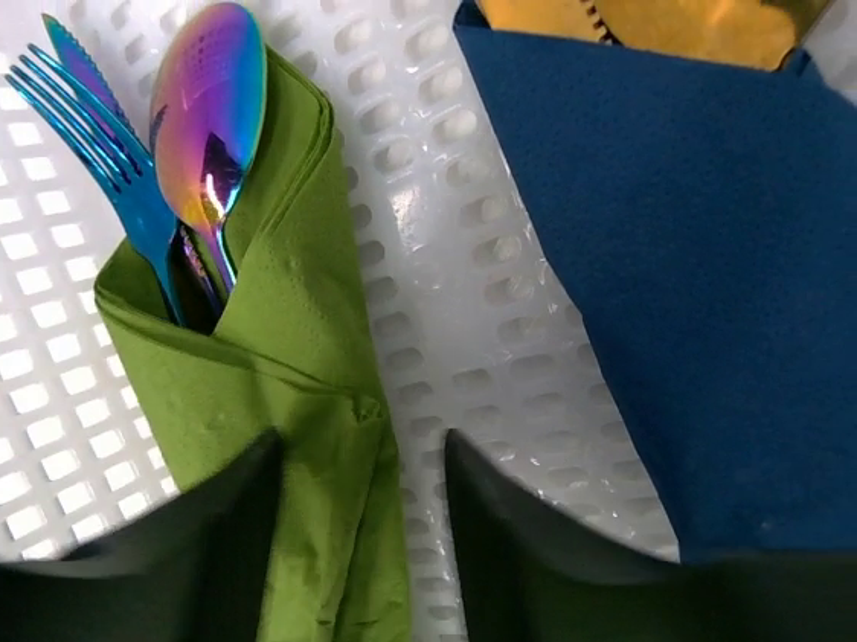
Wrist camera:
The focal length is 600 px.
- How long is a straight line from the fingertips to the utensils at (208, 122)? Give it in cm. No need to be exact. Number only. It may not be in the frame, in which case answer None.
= 8
